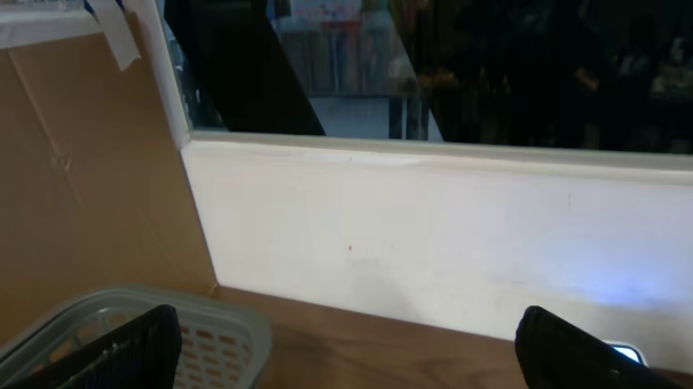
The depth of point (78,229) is 22.0 inches.
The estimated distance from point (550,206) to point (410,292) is 11.9 inches.
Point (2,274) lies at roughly 18.4 inches from the camera.
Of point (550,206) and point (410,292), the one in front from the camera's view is point (550,206).
